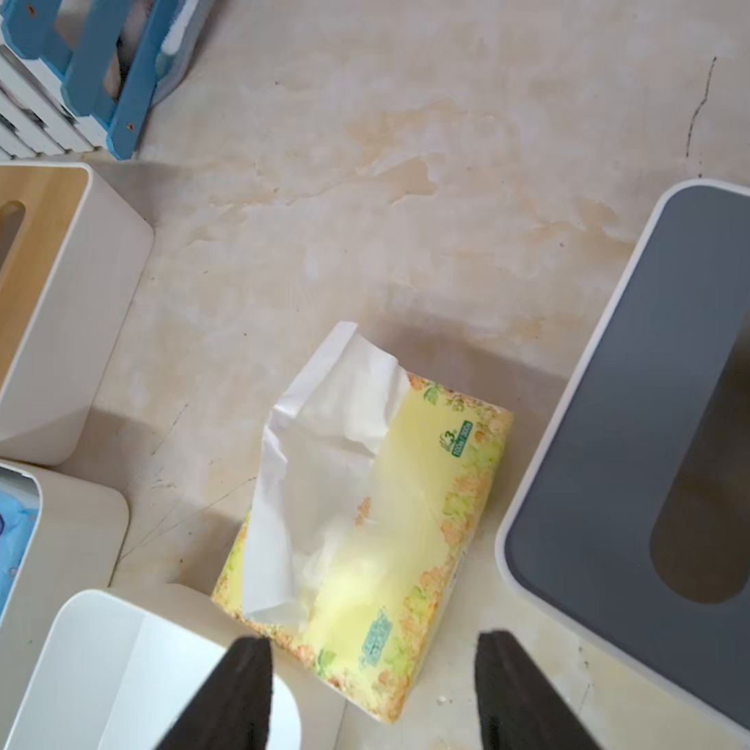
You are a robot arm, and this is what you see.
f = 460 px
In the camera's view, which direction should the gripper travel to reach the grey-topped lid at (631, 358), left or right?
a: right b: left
a

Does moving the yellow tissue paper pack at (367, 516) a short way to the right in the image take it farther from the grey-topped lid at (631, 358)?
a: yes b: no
b

